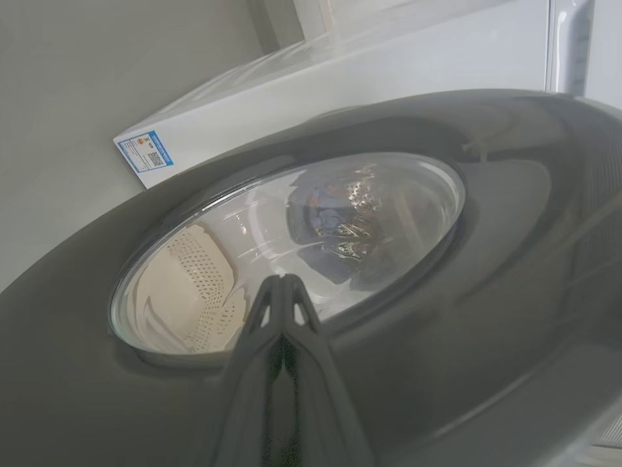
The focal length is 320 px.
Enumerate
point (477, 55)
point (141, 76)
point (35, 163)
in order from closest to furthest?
point (477, 55) → point (35, 163) → point (141, 76)

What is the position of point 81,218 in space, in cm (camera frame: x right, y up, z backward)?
(-38.7, 2.5, -50.7)

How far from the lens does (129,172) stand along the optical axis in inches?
23.47

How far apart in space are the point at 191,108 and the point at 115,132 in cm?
18.9

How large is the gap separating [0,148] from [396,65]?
0.559m

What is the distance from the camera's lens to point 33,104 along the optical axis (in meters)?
0.454

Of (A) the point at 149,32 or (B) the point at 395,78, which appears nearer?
(B) the point at 395,78

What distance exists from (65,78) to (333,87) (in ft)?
1.519

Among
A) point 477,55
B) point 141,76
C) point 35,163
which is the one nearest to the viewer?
point 477,55

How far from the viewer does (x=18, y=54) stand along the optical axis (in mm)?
436

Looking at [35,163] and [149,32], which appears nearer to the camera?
[35,163]

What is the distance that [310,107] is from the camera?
435 mm

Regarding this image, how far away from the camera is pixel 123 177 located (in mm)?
582

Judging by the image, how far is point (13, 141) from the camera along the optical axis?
1.406 feet

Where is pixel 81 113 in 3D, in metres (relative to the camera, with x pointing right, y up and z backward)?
(-0.403, 0.212, -0.519)

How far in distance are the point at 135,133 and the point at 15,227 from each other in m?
0.251

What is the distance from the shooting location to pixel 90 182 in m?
0.528

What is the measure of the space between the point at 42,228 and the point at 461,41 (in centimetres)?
62.2

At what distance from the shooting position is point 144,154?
588 millimetres

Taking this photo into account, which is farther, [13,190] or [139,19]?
[139,19]

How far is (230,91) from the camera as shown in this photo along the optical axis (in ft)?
1.596

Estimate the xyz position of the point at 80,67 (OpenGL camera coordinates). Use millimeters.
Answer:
(-410, 295, -518)

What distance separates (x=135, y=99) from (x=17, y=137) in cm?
23.7
